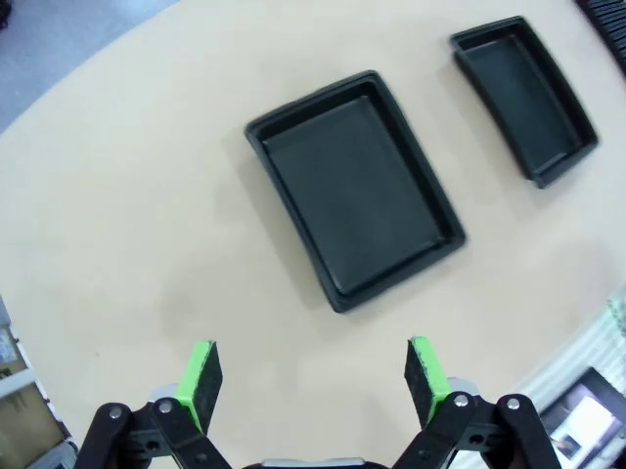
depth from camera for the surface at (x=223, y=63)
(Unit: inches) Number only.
13.0

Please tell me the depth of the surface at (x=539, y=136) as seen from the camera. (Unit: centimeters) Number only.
33.9

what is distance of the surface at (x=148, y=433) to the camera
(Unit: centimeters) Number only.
8.9

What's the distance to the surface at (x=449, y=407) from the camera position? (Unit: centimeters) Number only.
9.3

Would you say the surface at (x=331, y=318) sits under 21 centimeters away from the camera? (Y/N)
N

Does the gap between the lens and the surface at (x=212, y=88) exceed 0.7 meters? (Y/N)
N

